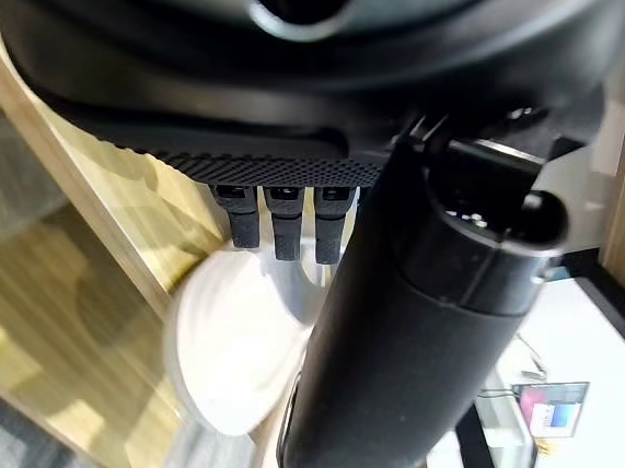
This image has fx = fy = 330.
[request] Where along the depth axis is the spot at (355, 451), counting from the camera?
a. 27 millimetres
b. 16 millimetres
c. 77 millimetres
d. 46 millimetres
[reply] c
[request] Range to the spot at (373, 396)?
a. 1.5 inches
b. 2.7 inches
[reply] b
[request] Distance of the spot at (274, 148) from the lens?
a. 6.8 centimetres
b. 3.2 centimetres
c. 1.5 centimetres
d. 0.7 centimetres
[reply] a
